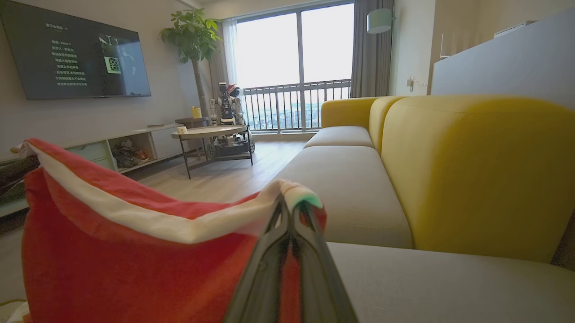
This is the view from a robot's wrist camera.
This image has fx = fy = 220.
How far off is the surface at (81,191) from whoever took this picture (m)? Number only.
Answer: 0.16
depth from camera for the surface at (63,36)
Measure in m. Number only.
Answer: 1.85
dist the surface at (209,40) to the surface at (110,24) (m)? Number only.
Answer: 1.26
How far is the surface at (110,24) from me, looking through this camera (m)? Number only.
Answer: 2.25
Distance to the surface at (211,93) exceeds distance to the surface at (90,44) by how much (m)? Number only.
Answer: 1.77
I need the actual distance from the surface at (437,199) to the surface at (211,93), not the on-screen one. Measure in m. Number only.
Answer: 4.02
